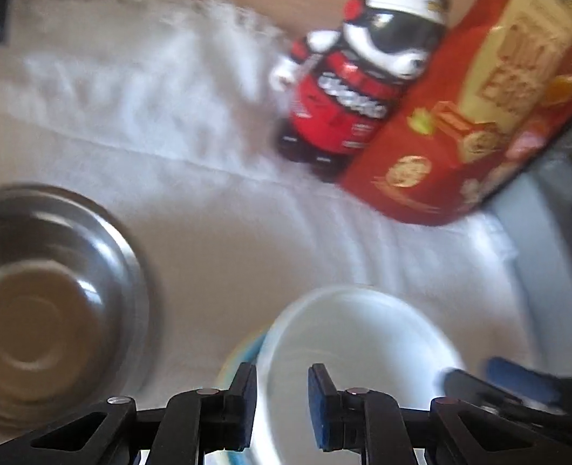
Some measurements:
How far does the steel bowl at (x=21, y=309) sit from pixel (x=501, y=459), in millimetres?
298
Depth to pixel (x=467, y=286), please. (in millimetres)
477
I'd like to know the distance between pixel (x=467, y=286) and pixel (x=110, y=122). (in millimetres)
452
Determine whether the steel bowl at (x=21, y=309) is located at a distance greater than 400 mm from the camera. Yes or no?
No.
